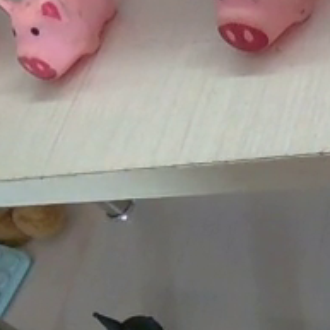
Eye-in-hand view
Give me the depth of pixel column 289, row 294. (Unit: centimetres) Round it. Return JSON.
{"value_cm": 49}
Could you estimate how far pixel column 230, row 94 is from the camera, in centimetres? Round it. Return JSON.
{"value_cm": 21}
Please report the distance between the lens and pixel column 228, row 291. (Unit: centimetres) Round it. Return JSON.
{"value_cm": 52}
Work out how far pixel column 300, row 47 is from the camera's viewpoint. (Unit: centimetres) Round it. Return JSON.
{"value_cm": 21}
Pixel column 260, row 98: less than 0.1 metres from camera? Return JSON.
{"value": false}
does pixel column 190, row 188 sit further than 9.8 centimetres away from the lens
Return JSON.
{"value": true}
